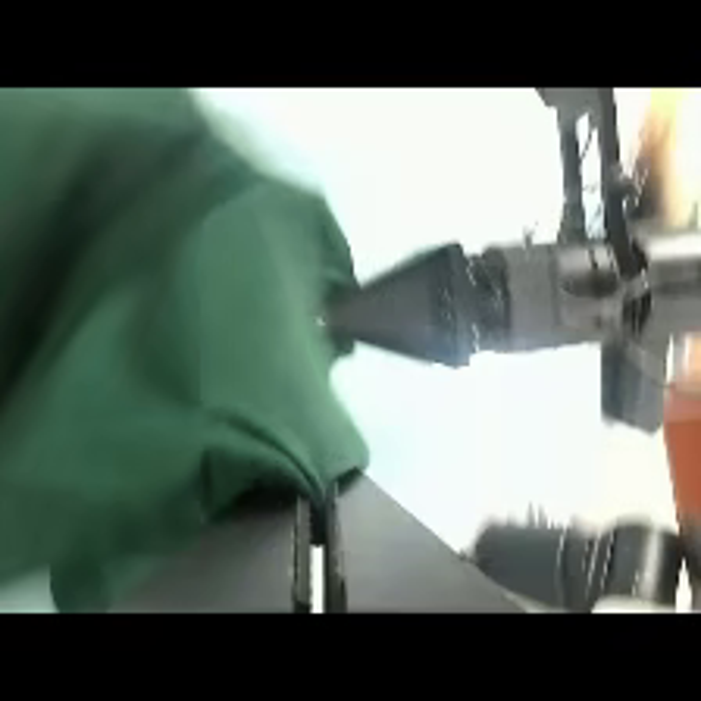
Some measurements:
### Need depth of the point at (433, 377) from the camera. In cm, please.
I'd estimate 59.3 cm.

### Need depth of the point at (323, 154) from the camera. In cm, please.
I'd estimate 48.6 cm.

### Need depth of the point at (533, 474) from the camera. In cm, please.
I'd estimate 74.9 cm.

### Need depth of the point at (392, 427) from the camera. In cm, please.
I'd estimate 54.1 cm.

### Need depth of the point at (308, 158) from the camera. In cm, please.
I'd estimate 47.3 cm.

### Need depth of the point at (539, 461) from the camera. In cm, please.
I'd estimate 76.2 cm.

